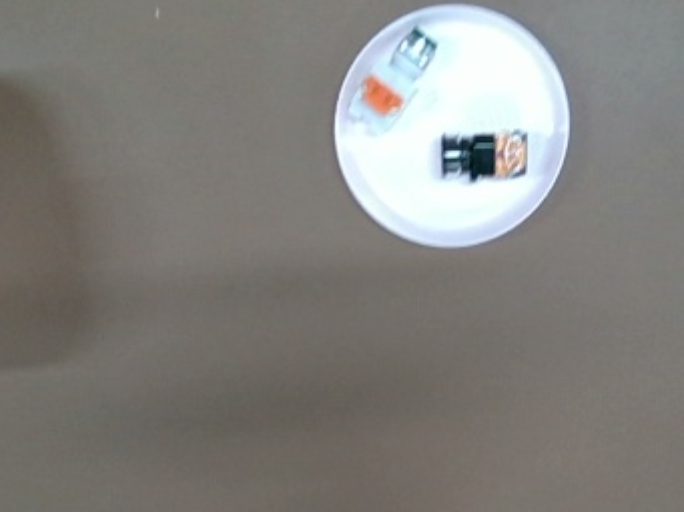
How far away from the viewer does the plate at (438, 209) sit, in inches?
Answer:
25.3 inches
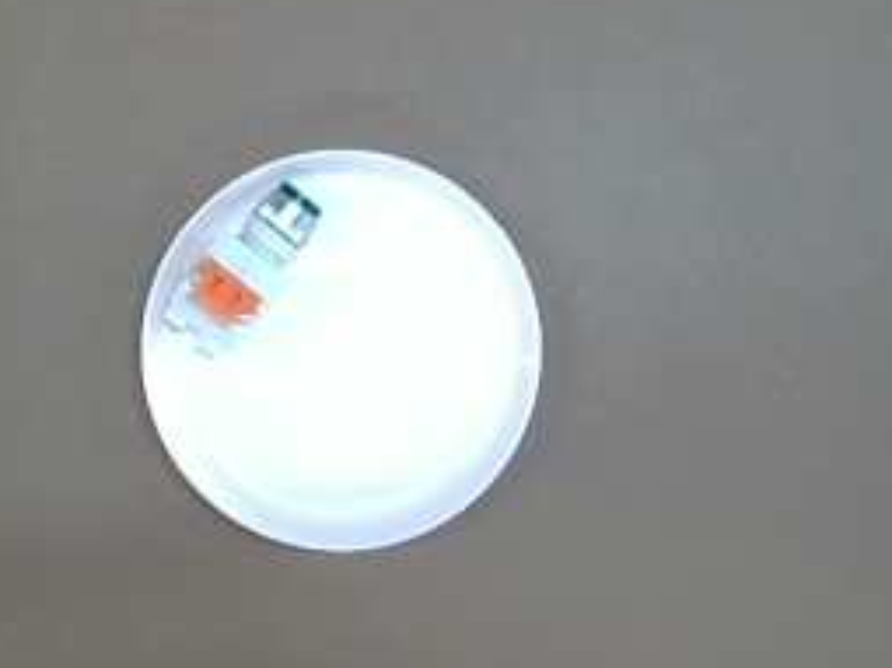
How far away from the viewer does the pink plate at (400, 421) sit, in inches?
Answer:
25.2 inches
